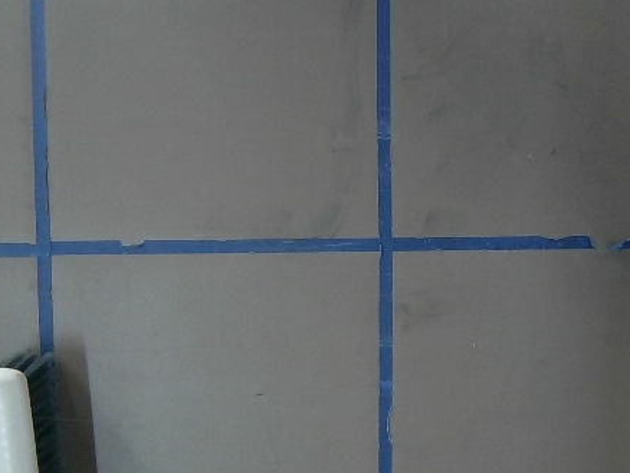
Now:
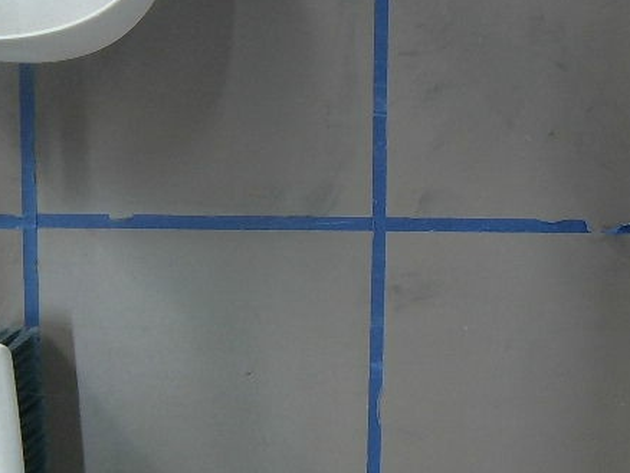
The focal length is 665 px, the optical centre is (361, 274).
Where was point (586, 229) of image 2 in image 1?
[590, 245]
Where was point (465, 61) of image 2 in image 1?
[466, 83]
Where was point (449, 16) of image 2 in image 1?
[450, 40]
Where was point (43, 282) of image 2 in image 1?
[58, 308]
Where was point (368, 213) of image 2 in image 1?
[375, 234]
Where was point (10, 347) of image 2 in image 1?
[26, 373]
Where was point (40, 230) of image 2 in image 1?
[54, 257]
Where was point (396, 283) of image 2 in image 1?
[403, 303]
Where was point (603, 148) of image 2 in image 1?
[605, 165]
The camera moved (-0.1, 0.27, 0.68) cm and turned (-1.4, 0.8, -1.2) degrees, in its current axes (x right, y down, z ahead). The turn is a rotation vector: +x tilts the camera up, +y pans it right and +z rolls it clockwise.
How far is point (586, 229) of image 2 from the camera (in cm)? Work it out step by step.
In image 1: (590, 245)
Lens distortion: small
Without the rotation = (590, 245) rotated by (1.4, -0.8, 1.2) degrees = (581, 234)
Shift in x = 581 - 586 = -5 px, too small to triangulate
Estimated depth ≈ 48.6 cm
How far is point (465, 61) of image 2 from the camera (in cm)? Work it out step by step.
In image 1: (466, 83)
Lens distortion: small
Without the rotation = (466, 83) rotated by (1.4, -0.8, 1.2) degrees = (461, 68)
Shift in y = 68 - 61 = 7 px, too small to triangulate
Estimated depth ≈ 46.9 cm
